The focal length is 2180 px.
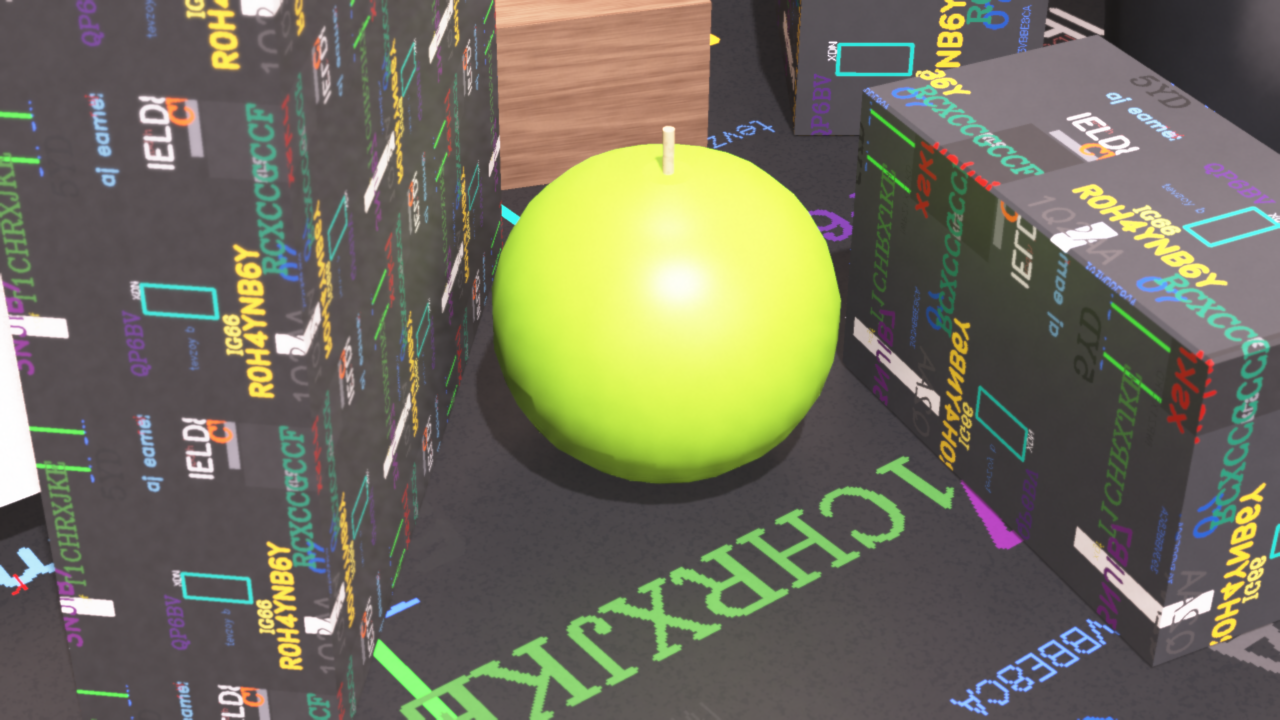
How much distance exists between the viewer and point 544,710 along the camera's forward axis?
1.395 ft

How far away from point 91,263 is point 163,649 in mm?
84

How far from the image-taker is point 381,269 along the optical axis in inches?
16.46

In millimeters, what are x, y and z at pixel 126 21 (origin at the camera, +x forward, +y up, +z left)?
(331, 51, 78)

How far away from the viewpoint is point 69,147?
345 millimetres

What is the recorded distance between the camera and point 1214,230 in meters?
0.433

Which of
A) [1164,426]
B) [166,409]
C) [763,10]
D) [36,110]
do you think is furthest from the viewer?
[763,10]

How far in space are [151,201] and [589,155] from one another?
0.841 ft

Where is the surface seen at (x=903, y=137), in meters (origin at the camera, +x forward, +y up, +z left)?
(0.472, 0.048, -0.057)

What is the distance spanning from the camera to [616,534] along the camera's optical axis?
471 millimetres

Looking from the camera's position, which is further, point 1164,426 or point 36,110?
point 1164,426

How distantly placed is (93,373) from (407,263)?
3.49 inches

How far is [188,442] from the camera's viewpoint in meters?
0.376

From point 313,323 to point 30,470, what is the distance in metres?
0.128

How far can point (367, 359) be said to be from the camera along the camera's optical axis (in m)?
0.411

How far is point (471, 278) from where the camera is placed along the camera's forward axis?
0.521 m

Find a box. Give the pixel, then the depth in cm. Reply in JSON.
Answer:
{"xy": [1084, 324], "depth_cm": 42.8}

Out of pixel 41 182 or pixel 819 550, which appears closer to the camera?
pixel 41 182
